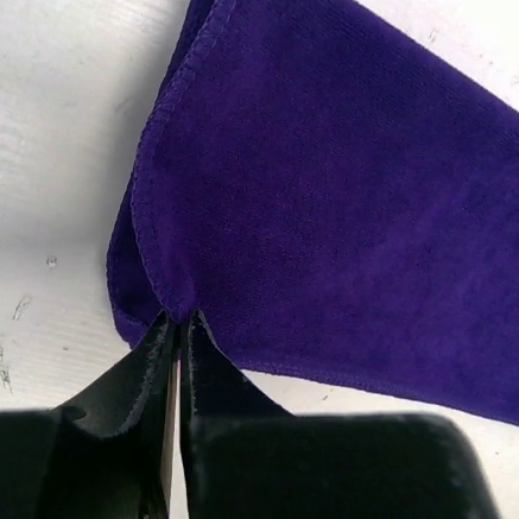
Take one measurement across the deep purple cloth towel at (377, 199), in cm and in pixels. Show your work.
Physical span ≈ 15.4 cm
Edge pixels: (336, 384), (412, 42)
Apparent span = sqrt((412 - 336)^2 + (384 - 42)^2) = 350 px
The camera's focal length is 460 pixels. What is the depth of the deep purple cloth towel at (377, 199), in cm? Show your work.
Distance from the camera = focal length * physical span / apparent span = 460 * 15.4 / 350 = 20.2 cm
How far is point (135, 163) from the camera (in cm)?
15.7
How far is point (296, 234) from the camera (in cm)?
18.6
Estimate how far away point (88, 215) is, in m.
0.17
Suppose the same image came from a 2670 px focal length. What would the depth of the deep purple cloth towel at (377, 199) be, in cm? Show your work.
Distance from the camera = focal length * physical span / apparent span = 2670 * 15.4 / 350 = 117.5 cm
